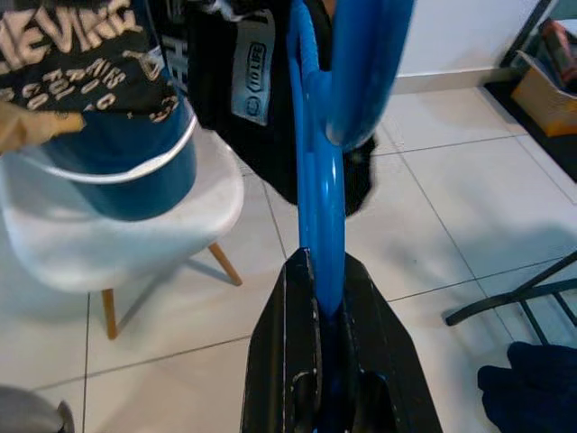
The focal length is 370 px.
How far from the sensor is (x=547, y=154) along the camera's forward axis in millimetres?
1340

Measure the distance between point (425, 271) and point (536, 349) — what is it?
311 mm

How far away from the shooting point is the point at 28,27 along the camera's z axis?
395 mm

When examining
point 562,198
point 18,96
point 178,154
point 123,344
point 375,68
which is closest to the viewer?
point 375,68

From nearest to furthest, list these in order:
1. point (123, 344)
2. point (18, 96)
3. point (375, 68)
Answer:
point (375, 68), point (18, 96), point (123, 344)

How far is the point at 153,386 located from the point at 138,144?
599mm

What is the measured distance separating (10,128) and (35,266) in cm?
25.8

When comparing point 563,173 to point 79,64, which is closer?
point 79,64

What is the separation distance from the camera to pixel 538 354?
84.9 cm

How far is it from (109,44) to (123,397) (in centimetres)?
75.2

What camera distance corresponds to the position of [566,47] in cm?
124.4

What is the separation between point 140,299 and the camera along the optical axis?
94.1cm

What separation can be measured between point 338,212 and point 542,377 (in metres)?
0.989

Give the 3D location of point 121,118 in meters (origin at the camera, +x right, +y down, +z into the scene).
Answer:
(-0.219, -0.120, 0.471)

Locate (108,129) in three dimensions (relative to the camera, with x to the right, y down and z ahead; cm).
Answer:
(-23.8, -10.7, 47.6)

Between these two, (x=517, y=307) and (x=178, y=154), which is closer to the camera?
(x=178, y=154)

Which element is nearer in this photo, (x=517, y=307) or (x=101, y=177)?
(x=101, y=177)

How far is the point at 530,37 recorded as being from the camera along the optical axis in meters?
1.397

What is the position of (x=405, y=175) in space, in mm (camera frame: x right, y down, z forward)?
(393, -119, 1220)

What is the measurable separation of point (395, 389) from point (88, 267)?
0.657m

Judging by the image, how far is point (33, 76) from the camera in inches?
16.18

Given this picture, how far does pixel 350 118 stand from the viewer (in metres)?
0.070

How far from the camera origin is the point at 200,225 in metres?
0.677
